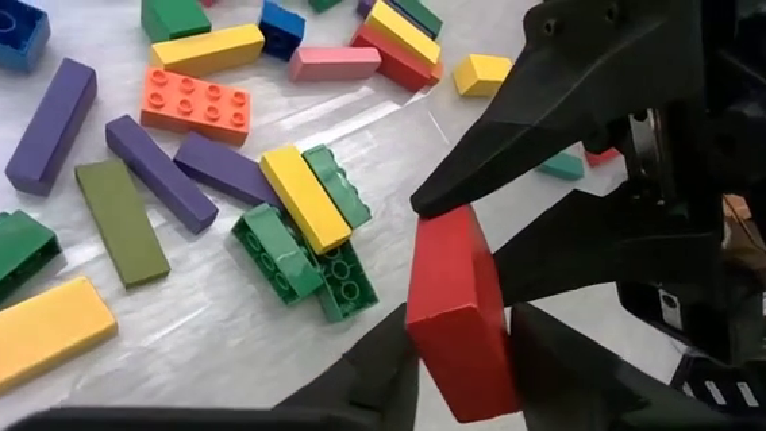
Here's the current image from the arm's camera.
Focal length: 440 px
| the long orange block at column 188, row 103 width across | 0.034 metres |
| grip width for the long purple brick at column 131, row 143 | 0.020 metres |
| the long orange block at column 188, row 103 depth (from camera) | 0.276 metres |
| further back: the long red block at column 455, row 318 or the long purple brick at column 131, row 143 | the long purple brick |
